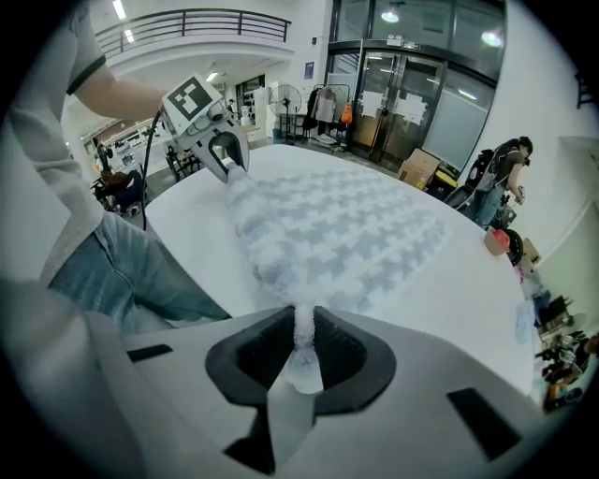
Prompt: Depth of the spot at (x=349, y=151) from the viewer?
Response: Approximately 3219 millimetres

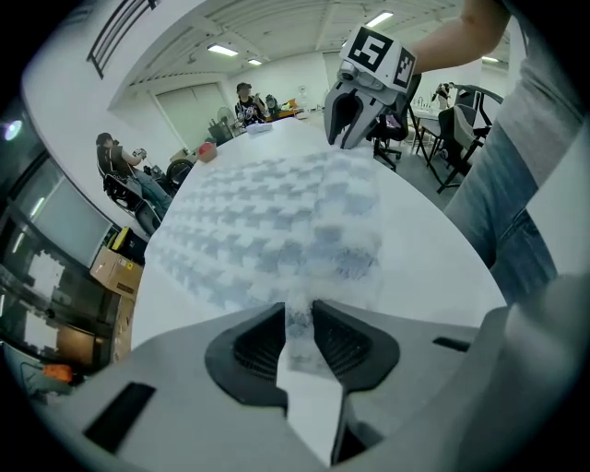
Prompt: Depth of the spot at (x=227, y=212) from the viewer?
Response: Approximately 229 millimetres

